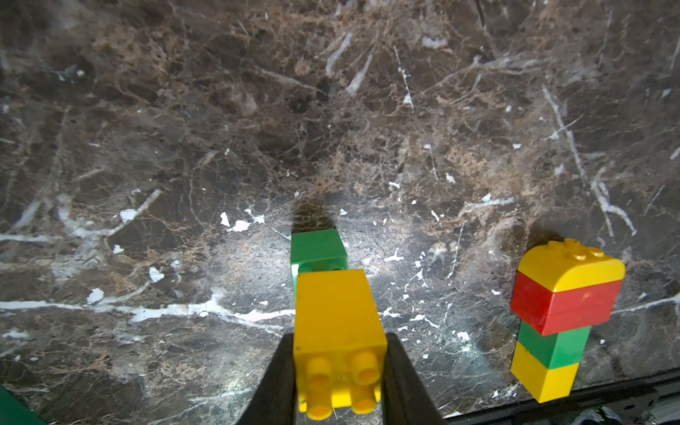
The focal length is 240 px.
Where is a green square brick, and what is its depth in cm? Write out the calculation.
Pixel: (318, 248)
Opposite edges: (291, 265), (347, 258)
Apparent size = sqrt((347 - 291)^2 + (265 - 258)^2) = 56 px
Actual size ≈ 3.1 cm
Depth = focal length * actual size / apparent size = 240 * 3.1 / 56 = 13.3 cm
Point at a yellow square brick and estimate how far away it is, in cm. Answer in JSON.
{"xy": [336, 312], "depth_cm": 9.1}
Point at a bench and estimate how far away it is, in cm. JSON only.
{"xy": [183, 109], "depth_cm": 13.0}
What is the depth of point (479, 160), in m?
0.169
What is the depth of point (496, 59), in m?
0.150
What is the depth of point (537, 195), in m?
0.186
